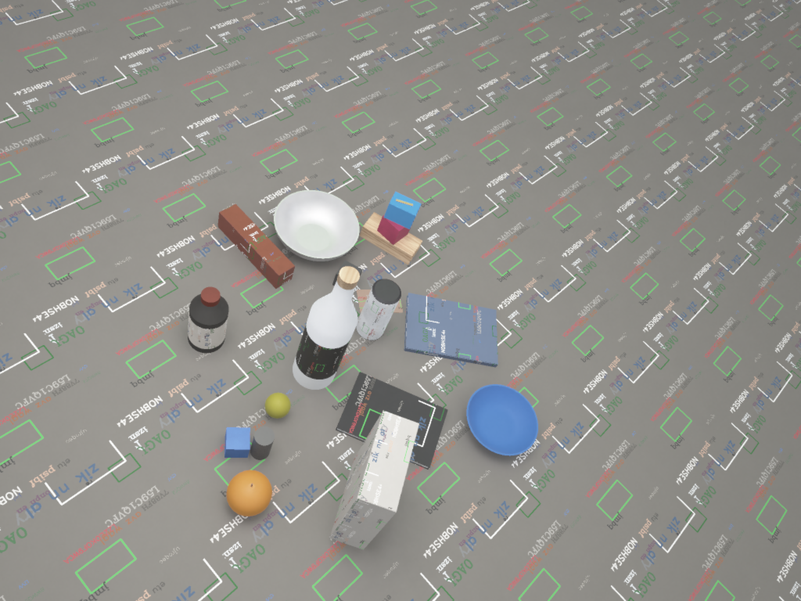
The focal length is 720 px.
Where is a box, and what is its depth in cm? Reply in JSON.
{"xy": [256, 246], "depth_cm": 132.8}
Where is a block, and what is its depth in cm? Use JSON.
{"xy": [396, 250], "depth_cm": 144.2}
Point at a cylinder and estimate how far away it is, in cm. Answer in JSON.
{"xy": [262, 443], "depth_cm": 111.0}
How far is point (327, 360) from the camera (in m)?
1.17
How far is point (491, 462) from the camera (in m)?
1.27
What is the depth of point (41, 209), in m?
1.30
